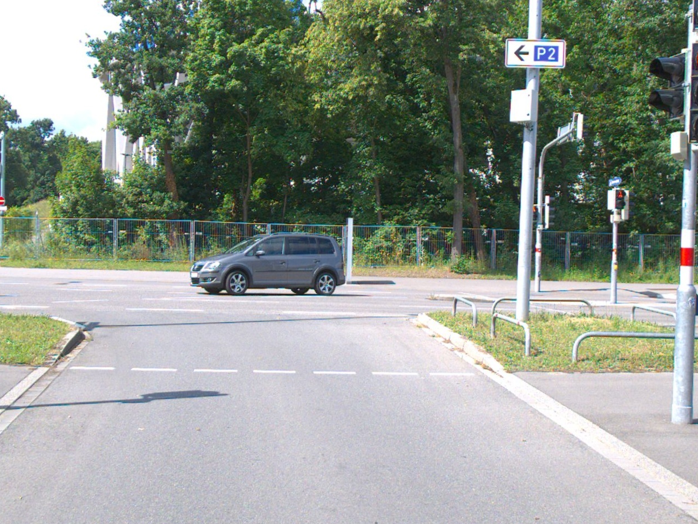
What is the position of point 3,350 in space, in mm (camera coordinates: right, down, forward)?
(-4136, 1003, 10627)

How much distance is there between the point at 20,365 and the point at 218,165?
35.3m

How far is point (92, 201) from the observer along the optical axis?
4171 centimetres

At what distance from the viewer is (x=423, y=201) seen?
1716 inches

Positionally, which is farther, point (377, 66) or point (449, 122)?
point (449, 122)

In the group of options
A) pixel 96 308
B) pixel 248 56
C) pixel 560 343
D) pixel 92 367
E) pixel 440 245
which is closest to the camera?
pixel 92 367

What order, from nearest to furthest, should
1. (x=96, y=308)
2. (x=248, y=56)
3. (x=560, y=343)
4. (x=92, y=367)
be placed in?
(x=92, y=367) < (x=560, y=343) < (x=96, y=308) < (x=248, y=56)

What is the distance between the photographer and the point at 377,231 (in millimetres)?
43297

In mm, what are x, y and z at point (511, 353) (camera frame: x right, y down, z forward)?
(2063, 1108, 11456)

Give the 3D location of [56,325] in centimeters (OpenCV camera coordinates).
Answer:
(-429, 89, 1304)

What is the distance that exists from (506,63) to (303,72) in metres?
30.1

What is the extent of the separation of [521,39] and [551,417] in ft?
29.1

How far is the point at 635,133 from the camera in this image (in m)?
44.9

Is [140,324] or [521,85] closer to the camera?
[140,324]

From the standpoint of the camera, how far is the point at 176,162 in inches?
1801

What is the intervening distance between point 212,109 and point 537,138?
1621 cm

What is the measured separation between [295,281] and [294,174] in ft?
70.8

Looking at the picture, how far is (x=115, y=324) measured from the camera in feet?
48.2

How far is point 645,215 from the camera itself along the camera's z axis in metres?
44.2

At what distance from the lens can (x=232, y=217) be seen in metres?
50.1

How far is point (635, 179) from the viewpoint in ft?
147

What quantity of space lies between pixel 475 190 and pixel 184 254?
1452 centimetres
